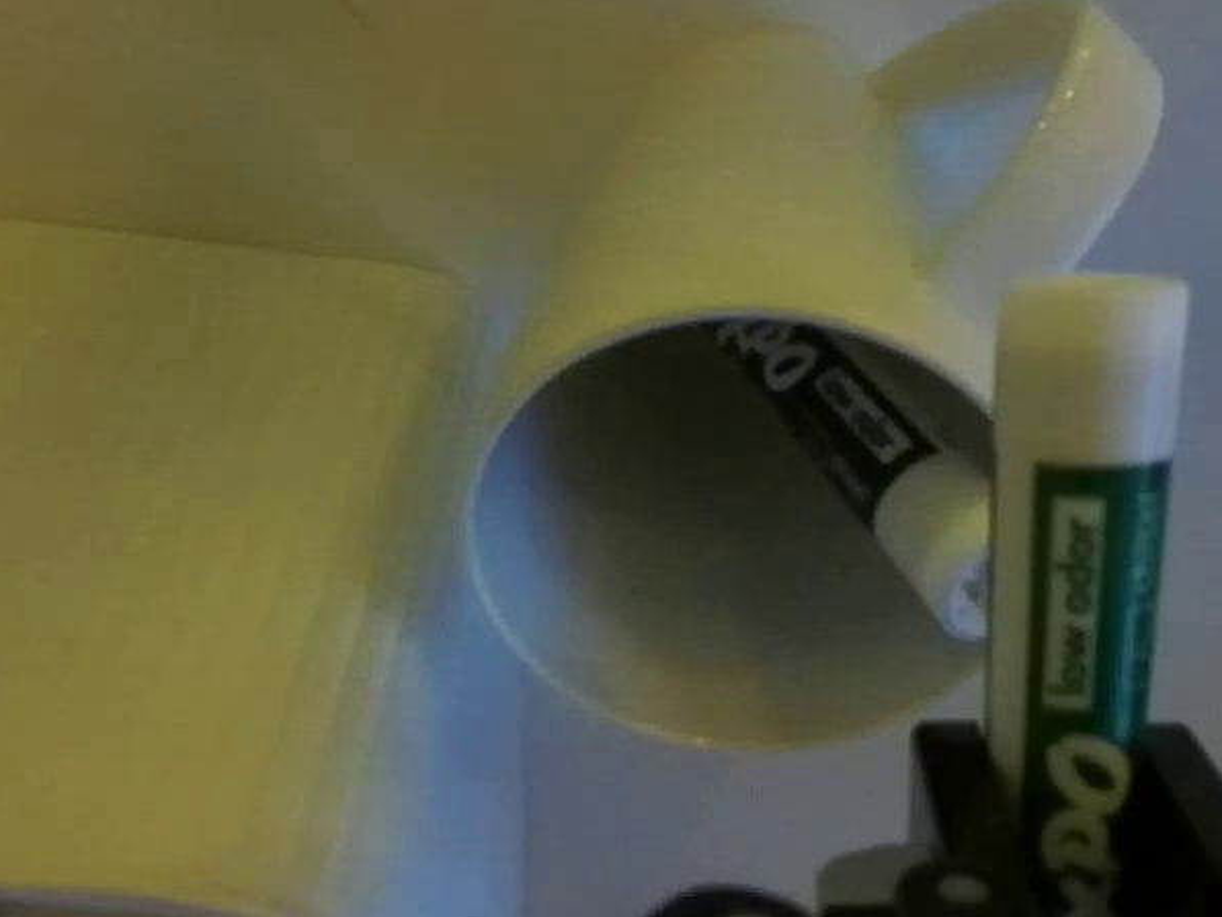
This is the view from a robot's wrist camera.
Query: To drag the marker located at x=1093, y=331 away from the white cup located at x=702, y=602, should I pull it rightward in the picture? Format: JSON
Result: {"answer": "yes"}
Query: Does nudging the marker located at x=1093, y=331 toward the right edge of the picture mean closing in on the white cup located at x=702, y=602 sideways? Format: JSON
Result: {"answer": "no"}
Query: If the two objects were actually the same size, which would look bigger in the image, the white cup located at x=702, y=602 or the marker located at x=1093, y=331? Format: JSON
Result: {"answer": "the marker"}
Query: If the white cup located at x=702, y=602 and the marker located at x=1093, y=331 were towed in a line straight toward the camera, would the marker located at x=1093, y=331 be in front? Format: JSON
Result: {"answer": "yes"}
